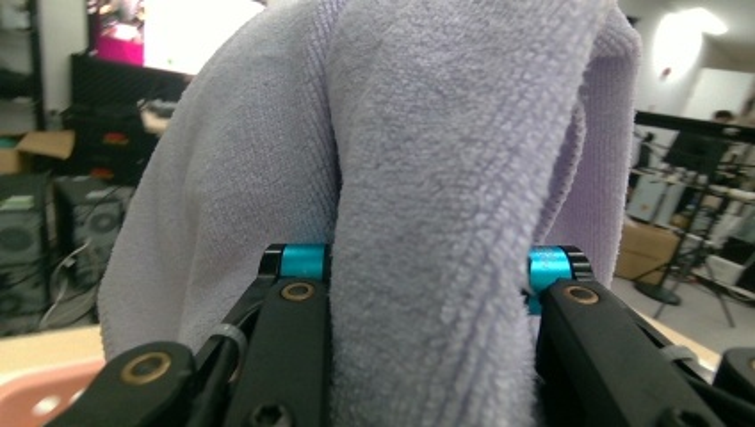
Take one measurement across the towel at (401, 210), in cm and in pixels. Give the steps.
Actual span ~ 19.6 cm
Edge pixels: (130, 206), (620, 215)
Span in the image = sqrt((620 - 130)**2 + (215 - 206)**2) = 490 px
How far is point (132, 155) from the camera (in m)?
2.277
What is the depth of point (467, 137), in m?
0.066
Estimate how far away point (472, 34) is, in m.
0.074
